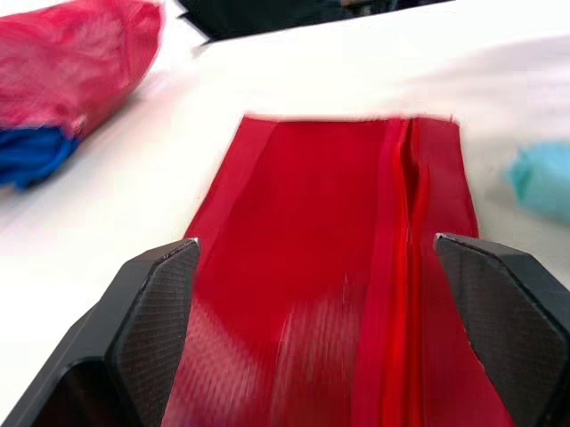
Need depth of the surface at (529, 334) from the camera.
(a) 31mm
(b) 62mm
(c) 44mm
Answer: (b)
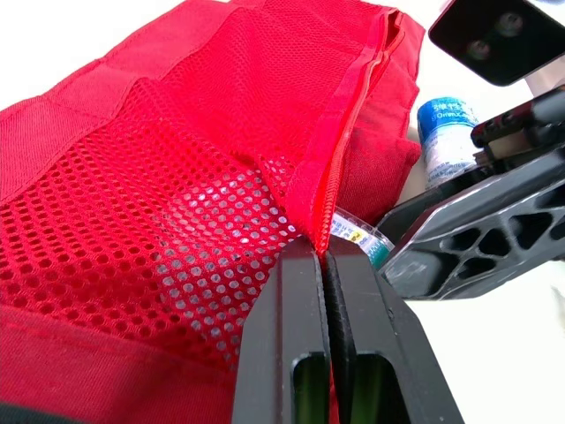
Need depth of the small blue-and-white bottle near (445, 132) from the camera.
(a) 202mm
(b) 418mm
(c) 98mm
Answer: (a)
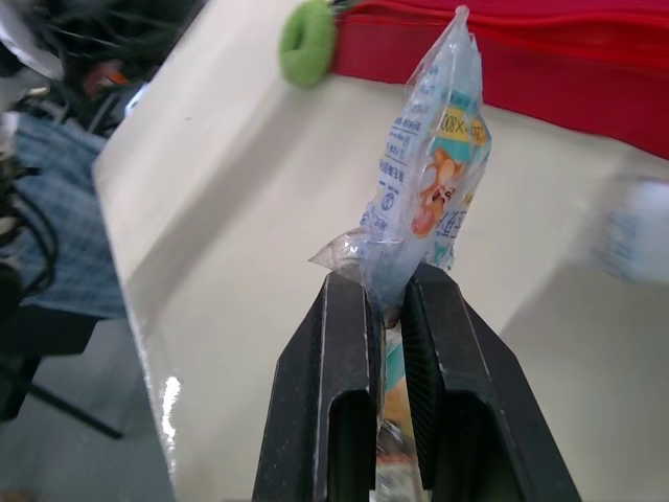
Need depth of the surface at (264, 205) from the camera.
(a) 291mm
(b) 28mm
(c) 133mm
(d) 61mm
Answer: (a)
